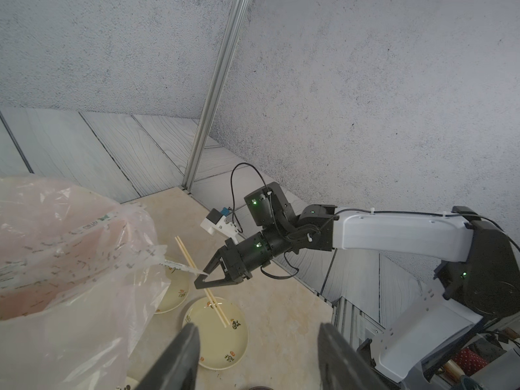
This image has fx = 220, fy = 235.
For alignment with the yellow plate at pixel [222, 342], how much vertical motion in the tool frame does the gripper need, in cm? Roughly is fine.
37 cm down
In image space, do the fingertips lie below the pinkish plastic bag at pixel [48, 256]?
yes
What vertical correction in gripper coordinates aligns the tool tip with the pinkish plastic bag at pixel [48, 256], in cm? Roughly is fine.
9 cm down
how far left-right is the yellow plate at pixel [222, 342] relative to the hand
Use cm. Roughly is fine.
7 cm to the left
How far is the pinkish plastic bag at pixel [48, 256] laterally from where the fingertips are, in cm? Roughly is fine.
25 cm to the left
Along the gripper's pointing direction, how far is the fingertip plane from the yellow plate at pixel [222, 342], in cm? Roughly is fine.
roughly 24 cm
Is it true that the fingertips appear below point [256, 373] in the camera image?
no
